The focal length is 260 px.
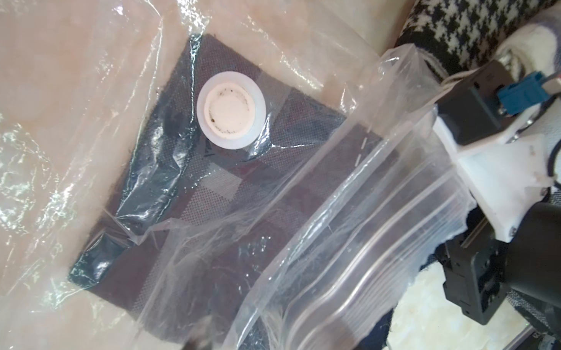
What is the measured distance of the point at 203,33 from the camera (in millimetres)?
234

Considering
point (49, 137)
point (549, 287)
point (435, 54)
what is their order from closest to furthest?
point (549, 287)
point (49, 137)
point (435, 54)

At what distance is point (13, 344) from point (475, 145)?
1.176 ft

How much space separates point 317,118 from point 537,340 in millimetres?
438

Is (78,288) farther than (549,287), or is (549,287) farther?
(78,288)

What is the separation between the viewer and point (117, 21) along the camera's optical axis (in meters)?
0.216

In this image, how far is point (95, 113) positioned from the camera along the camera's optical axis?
0.692 feet

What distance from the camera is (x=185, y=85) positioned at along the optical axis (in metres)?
0.229

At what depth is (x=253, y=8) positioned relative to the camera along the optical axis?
0.247 meters

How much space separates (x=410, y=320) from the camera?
0.306m

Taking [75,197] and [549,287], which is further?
[75,197]

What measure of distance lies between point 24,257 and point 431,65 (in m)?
0.388

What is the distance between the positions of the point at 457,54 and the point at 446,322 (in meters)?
0.296

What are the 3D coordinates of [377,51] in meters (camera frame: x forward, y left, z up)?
(0.287, -0.104, 0.124)

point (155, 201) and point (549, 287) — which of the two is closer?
point (549, 287)

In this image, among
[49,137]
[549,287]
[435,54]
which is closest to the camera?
[549,287]

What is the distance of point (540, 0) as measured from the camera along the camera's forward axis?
0.294m

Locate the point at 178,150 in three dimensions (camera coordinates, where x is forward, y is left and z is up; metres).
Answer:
(0.227, 0.090, 0.020)

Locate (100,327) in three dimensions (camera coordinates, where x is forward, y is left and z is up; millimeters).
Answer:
(211, 156, -124)

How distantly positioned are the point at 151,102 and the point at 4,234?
149 millimetres

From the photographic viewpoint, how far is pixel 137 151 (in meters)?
0.219

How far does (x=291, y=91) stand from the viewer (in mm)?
257

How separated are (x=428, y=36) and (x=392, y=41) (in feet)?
0.143
